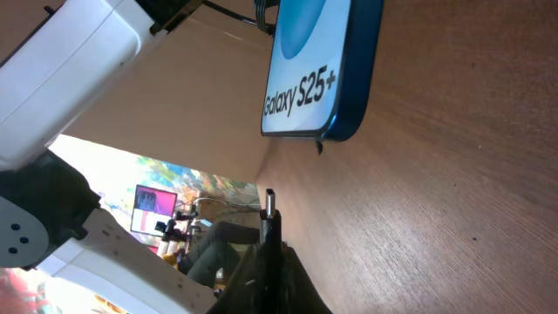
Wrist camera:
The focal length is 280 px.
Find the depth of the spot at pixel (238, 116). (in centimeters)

81.0 centimetres.

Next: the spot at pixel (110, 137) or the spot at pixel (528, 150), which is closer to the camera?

The spot at pixel (528, 150).

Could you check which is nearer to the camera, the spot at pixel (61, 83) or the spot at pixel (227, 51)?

The spot at pixel (61, 83).

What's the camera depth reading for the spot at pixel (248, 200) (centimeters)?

314.5 centimetres.

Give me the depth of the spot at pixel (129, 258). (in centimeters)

29.4 centimetres.

